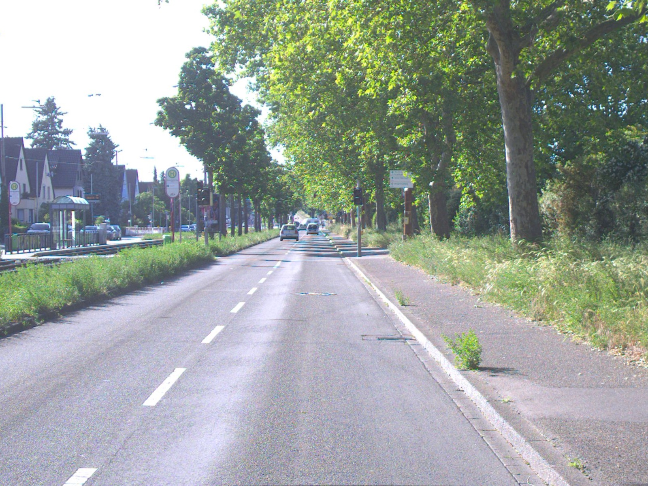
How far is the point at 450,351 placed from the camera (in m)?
16.2

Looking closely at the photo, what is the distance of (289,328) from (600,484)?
42.3 ft

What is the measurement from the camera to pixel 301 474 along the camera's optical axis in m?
8.83

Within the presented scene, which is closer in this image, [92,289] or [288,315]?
[288,315]

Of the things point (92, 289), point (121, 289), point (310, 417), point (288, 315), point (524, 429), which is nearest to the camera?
point (524, 429)

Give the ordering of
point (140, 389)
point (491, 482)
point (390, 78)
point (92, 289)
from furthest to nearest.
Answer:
point (390, 78)
point (92, 289)
point (140, 389)
point (491, 482)

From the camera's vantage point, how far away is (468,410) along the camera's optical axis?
1186cm

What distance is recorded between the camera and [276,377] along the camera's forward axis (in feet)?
46.6

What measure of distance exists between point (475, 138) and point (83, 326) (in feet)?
107

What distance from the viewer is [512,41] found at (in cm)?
2805

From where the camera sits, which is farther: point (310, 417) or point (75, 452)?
point (310, 417)

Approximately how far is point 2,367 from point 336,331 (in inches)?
253

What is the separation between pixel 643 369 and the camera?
13.7 meters

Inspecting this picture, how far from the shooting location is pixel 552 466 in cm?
858

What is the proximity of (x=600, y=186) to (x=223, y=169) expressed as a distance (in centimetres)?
2780

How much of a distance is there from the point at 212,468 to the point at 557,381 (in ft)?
16.2

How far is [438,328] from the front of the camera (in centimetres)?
1965

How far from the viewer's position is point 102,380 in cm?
1397

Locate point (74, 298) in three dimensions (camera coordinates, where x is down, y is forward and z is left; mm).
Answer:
(934, 23652, 4245)

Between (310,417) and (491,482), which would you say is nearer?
(491,482)

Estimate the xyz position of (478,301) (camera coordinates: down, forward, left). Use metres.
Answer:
(1.06, 25.42, -2.84)

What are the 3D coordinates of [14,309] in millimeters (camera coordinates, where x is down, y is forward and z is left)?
(920, 19345, 4308)

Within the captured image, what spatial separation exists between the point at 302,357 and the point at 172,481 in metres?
7.85
